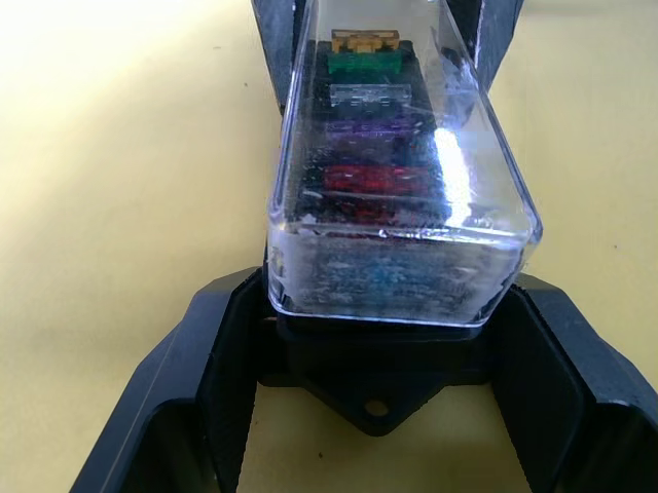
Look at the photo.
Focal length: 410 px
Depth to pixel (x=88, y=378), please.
Approx. 9.9 cm.

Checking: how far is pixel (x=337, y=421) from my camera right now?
Approx. 8.7 cm.

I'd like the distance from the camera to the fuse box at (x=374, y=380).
Approx. 8.0 cm.

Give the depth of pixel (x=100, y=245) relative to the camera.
Approx. 12.6 cm.

